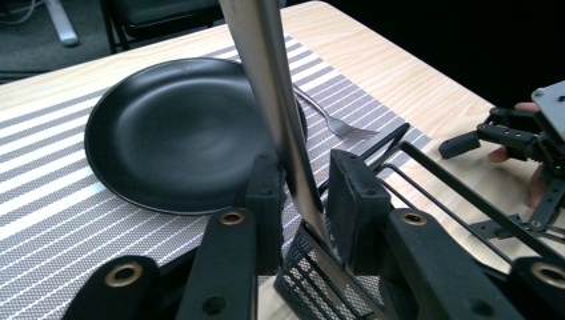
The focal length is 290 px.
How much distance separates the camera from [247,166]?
0.283 meters

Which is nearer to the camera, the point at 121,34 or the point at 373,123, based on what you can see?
the point at 373,123

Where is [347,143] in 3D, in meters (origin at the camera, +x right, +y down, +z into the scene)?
(0.073, -0.019, 0.327)

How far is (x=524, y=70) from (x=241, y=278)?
746 millimetres

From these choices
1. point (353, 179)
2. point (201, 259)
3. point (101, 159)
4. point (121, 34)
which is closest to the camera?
point (201, 259)

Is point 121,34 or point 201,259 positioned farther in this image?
point 121,34

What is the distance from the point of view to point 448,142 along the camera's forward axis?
31.7 centimetres

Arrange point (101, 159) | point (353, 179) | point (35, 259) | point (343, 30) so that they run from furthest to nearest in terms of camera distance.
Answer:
point (343, 30)
point (101, 159)
point (35, 259)
point (353, 179)

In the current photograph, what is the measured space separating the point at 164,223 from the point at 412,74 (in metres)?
0.391

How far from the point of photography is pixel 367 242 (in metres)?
0.079

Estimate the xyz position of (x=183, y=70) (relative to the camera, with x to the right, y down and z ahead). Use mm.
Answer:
(-115, -105, 335)

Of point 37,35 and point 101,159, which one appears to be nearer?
point 101,159

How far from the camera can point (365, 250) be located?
79 millimetres

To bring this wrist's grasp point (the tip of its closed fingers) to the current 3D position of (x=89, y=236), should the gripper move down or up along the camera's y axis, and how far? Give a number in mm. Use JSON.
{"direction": "down", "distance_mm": 54}

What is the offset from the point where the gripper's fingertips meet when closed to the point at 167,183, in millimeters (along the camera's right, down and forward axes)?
(-113, 13, 146)

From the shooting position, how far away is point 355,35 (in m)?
0.479

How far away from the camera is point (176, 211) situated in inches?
8.86

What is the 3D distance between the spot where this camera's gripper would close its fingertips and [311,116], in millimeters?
242

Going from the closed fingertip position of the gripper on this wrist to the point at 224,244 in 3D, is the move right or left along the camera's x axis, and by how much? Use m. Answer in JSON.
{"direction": "left", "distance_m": 0.022}

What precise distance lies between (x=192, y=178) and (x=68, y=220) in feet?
0.342

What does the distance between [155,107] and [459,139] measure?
0.330m

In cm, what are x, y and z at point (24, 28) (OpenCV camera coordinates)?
(-129.0, -65.8, 143.9)

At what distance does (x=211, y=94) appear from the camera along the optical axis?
1.094 feet

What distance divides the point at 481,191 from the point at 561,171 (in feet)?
0.244

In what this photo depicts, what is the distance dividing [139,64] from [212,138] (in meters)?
0.165

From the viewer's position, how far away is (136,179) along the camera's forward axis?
25.5 centimetres

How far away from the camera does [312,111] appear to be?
0.353 m
